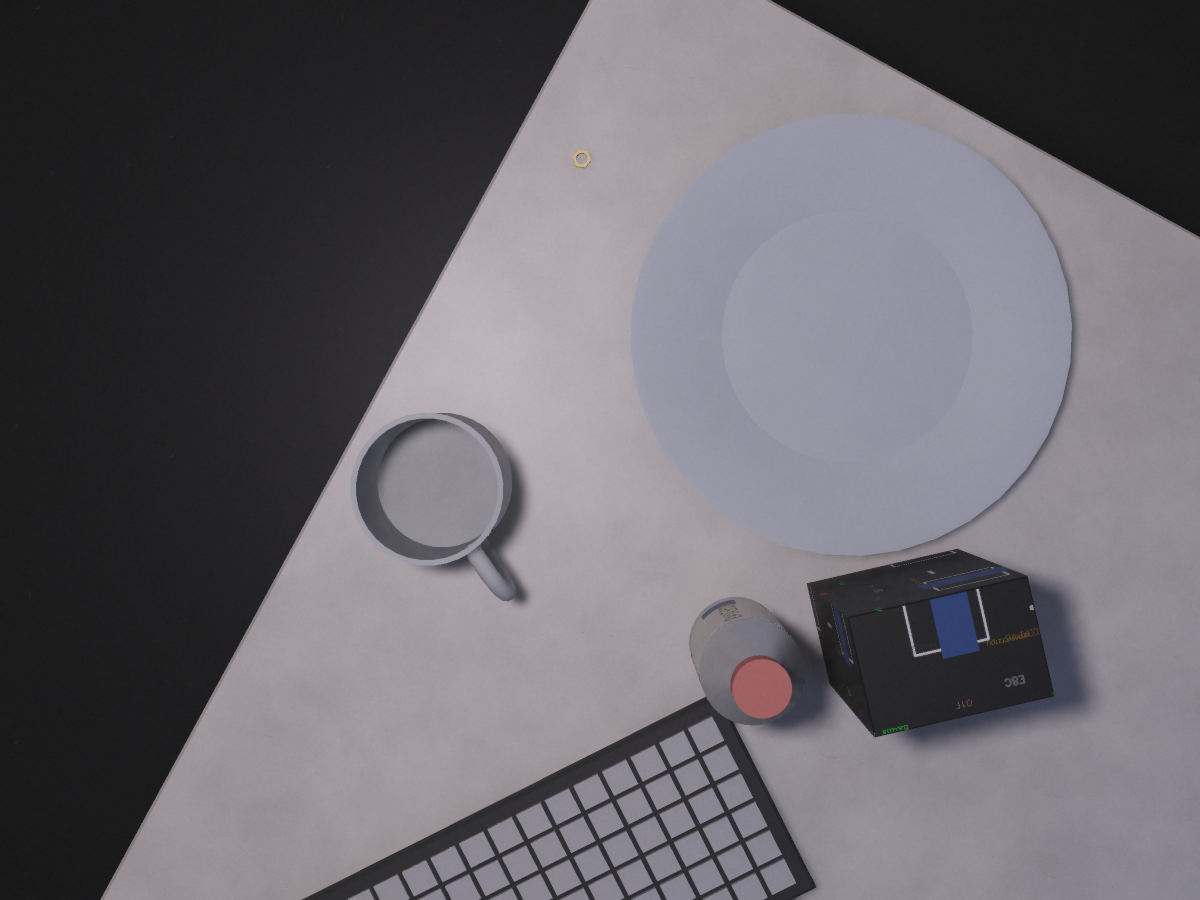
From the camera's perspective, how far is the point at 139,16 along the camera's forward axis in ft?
5.259

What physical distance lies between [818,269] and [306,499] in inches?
31.83

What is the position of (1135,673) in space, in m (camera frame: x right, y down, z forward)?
(0.322, 0.134, 0.957)

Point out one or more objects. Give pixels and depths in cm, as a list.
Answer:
- bottle (746, 661): 80.4 cm
- box (930, 640): 79.7 cm

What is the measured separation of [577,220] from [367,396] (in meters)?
0.703

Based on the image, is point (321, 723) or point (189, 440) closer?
point (321, 723)

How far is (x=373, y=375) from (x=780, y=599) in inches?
29.75

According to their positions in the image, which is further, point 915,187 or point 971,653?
point 915,187

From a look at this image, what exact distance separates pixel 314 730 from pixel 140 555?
72.4 cm

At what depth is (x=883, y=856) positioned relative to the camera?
0.960m

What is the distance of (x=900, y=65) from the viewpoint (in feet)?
5.261

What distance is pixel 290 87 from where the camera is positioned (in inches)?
63.17

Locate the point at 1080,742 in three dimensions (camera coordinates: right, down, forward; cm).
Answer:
(28.9, 17.6, 95.8)

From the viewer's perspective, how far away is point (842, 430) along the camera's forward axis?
95.0cm

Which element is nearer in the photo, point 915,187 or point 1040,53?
point 915,187

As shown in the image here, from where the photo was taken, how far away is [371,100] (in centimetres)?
160.5

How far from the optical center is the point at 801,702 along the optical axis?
0.958 metres

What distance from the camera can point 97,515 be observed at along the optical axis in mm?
1615
